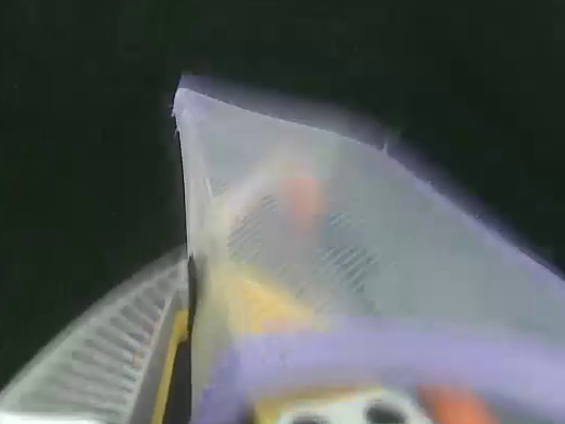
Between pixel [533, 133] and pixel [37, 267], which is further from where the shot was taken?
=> pixel [533, 133]
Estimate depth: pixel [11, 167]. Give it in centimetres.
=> 24.7
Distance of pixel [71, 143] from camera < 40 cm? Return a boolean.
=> true
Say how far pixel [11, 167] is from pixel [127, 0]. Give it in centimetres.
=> 10.8
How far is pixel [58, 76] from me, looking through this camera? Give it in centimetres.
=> 24.8
